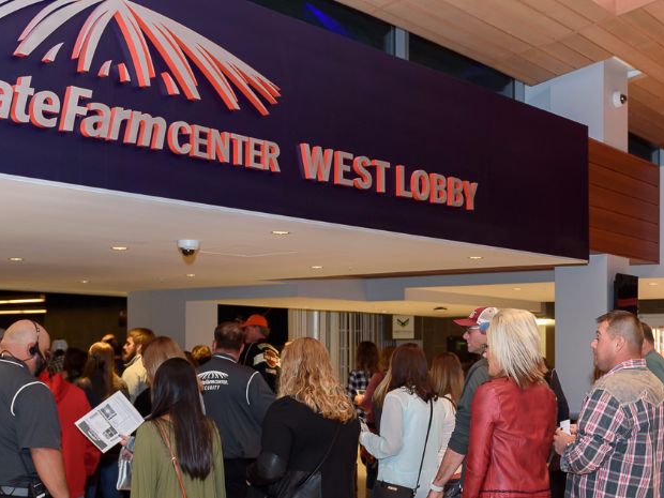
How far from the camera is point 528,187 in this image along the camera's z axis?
801cm

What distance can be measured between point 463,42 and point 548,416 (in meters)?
5.06

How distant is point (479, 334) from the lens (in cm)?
458

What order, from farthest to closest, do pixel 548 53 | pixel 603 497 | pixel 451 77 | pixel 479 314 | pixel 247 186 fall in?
1. pixel 548 53
2. pixel 451 77
3. pixel 247 186
4. pixel 479 314
5. pixel 603 497

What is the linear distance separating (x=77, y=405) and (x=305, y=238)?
6.67ft

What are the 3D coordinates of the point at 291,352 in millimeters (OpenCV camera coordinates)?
(-179, 467, 4445)

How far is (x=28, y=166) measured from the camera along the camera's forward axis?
4506 mm

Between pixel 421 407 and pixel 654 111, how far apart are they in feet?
23.0

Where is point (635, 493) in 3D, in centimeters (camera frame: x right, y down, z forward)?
(114, 91, 364)

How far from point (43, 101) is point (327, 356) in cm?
176

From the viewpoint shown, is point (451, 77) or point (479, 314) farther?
point (451, 77)

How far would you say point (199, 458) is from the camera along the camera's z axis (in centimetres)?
395

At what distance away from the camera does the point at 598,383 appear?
3707 mm

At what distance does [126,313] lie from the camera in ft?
45.9

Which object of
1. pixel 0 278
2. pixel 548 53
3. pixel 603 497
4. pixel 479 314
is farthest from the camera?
pixel 0 278

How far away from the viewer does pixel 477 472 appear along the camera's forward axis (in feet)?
12.3

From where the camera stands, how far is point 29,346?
170 inches

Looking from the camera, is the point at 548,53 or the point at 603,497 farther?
the point at 548,53

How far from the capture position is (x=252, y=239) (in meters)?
6.76

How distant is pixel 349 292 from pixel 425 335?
6481mm

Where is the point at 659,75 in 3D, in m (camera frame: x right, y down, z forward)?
(3.15, -1.67, 9.38)

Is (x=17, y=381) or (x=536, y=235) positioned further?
(x=536, y=235)

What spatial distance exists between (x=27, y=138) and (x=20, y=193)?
0.38 metres
